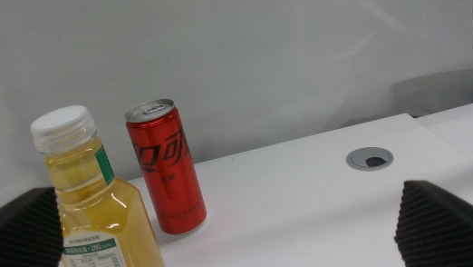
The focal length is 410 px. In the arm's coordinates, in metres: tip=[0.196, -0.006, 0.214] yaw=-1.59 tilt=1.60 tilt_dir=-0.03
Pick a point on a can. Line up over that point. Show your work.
Can: at (165, 165)
Going straight down, the gripper lands: below the picture
Gap right in the picture ≈ -0.084 m
Gap up in the picture ≈ 0.283 m
Picture right, in the arm's axes = (cos(yaw), sin(yaw)) = (cos(-1.59), sin(-1.59)) = (-0.019, -1.000)
Picture up, in the arm's axes = (-sin(yaw), cos(yaw)) = (1.000, -0.019)
Move = gap right × picture right + gap up × picture up = -0.084 × (-0.019, -1.000) + 0.283 × (1.000, -0.019) = (0.285, 0.079) m
Goal = tip + move = (0.196, -0.006) + (0.285, 0.079) = (0.481, 0.073) m
Distance to move = √(0.285² + 0.079²) = 0.296 m
Lined up to begin with (within 0.02 m)? 0.296 ≥ 0.02, so no
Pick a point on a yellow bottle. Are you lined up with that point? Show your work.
Yellow bottle: at (95, 203)
Going straight down, the gripper lands: below the picture
Gap right in the picture ≈ -0.107 m
Gap up in the picture ≈ 0.148 m
Picture right, in the arm's axes = (cos(yaw), sin(yaw)) = (cos(-1.59), sin(-1.59)) = (-0.019, -1.000)
Picture up, in the arm's axes = (-sin(yaw), cos(yaw)) = (1.000, -0.019)
Move = gap right × picture right + gap up × picture up = -0.107 × (-0.019, -1.000) + 0.148 × (1.000, -0.019) = (0.150, 0.104) m
Goal = tip + move = (0.196, -0.006) + (0.150, 0.104) = (0.346, 0.098) m
Distance to move = √(0.150² + 0.104²) = 0.183 m
Lined up (within 0.02 m)? 0.183 ≥ 0.02, so no
